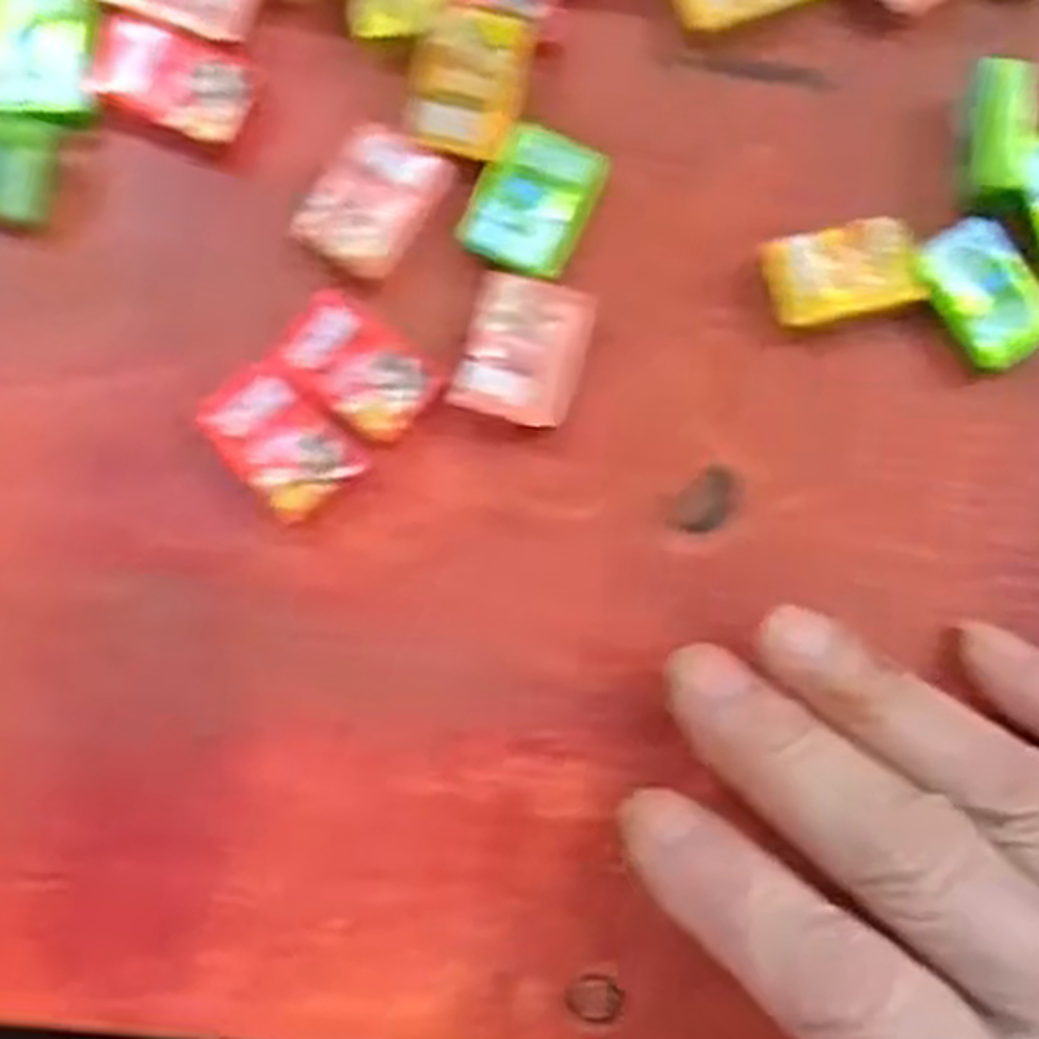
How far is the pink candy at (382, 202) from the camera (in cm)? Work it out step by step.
Opposite edges: (412, 139), (329, 262)
True size ≈ 2.6 cm
Size in pixels = sqrt((412 - 329)^2 + (262 - 139)^2) = 148 px
Focal length ≈ 1380 px
Depth = focal length * true size / size in pixels = 1380 * 2.6 / 148 = 24.2 cm
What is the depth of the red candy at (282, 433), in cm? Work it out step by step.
Opposite edges: (221, 384), (332, 496)
True size ≈ 2.8 cm
Size in pixels = sqrt((332 - 221)^2 + (496 - 384)^2) = 158 px
Depth = focal length * true size / size in pixels = 1380 * 2.8 / 158 = 24.5 cm
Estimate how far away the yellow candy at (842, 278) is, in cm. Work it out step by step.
Opposite edges: (763, 280), (918, 244)
True size ≈ 2.9 cm
Size in pixels = sqrt((918 - 763)^2 + (280 - 244)^2) = 159 px
Depth = focal length * true size / size in pixels = 1380 * 2.9 / 159 = 25.2 cm
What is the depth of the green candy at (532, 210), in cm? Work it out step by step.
Opposite edges: (563, 134), (501, 268)
True size ≈ 2.6 cm
Size in pixels = sqrt((563 - 501)^2 + (268 - 134)^2) = 148 px
Depth = focal length * true size / size in pixels = 1380 * 2.6 / 148 = 24.2 cm
